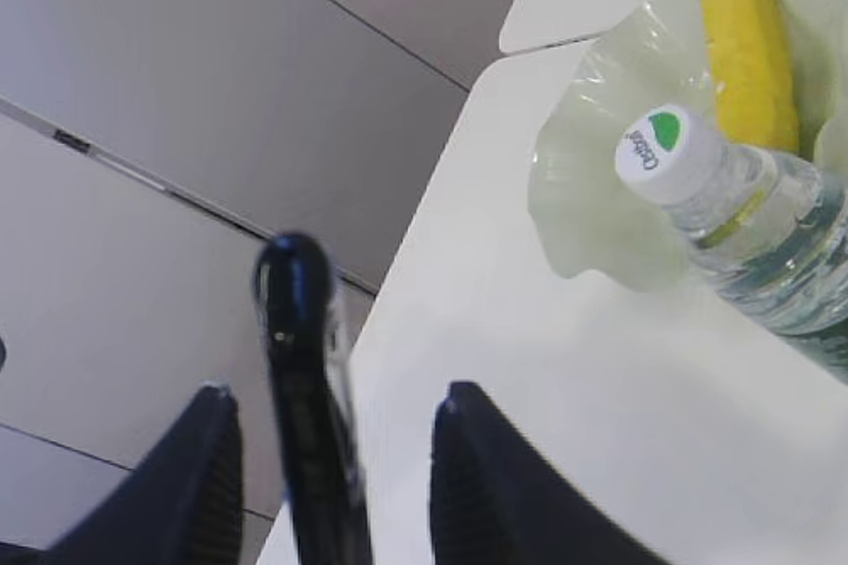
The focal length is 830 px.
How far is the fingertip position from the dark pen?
I'd put it at 1.0 in.
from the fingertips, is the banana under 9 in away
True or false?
false
